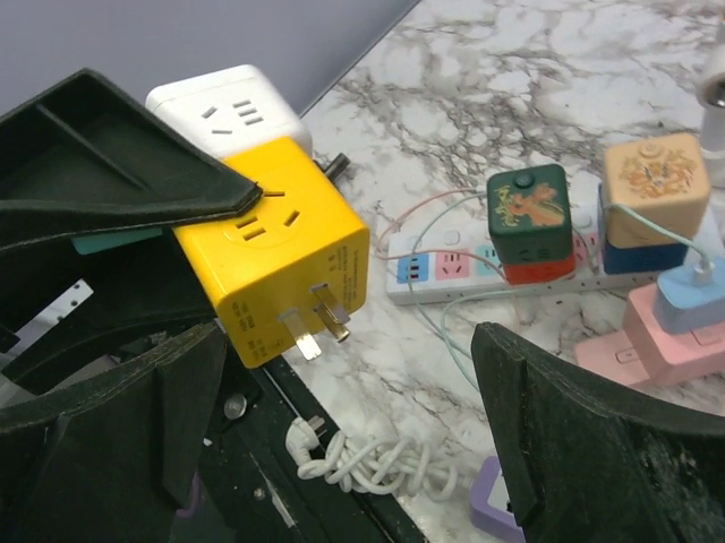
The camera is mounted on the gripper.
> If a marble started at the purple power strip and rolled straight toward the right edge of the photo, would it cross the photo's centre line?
No.
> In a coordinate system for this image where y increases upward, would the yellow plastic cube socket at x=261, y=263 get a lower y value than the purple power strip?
No.
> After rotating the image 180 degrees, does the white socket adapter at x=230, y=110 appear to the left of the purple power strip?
No.
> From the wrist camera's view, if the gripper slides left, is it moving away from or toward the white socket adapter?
Toward.
